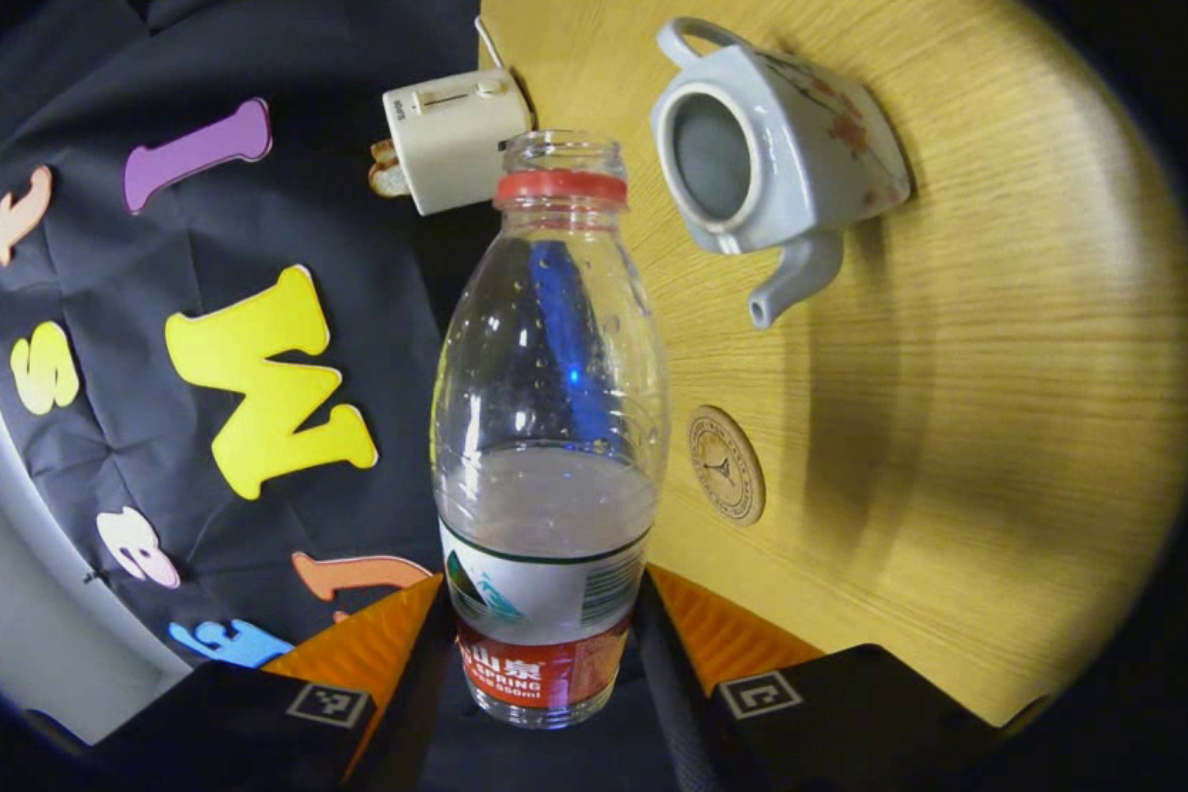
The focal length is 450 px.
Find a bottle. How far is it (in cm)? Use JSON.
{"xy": [552, 383], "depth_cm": 9.0}
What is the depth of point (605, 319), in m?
0.092
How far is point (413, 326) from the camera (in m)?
0.668
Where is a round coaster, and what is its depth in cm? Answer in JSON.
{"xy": [723, 458], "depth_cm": 29.0}
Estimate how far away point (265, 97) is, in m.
0.519
